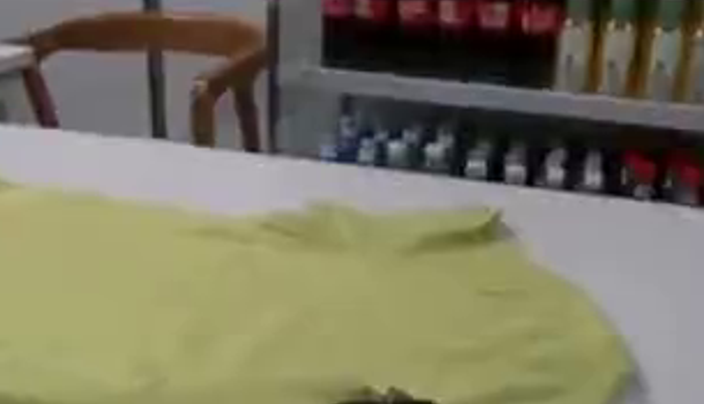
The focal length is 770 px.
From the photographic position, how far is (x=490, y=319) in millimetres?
439

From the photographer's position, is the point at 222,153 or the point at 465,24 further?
the point at 465,24

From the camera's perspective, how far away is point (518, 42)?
1362mm

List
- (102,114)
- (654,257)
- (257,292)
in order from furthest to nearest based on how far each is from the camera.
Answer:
(102,114), (654,257), (257,292)

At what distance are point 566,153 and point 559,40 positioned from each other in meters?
0.259

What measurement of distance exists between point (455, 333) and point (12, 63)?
0.995 meters

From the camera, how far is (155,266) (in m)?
0.497

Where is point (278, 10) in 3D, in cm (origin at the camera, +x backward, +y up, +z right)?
(-135.1, 32.9, -12.8)

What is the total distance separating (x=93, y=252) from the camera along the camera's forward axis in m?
0.514

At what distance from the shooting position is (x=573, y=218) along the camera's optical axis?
0.597m

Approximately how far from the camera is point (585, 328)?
1.377 ft

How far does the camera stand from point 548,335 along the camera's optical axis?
41.6 cm

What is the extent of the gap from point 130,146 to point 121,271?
28.0cm

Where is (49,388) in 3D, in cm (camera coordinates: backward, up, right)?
(-29.9, -7.4, -11.9)

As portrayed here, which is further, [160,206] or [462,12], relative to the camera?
[462,12]

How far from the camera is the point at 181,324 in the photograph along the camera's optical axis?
1.402 ft

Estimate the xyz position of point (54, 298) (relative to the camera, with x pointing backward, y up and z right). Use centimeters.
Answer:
(-45.3, -5.8, -17.7)

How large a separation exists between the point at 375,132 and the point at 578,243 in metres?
1.076

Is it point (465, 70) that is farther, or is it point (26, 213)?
point (465, 70)

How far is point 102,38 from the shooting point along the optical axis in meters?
1.820

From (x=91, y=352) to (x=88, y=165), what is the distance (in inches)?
13.03

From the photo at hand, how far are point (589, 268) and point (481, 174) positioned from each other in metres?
0.922

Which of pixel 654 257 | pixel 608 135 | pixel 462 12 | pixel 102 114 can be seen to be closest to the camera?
pixel 654 257
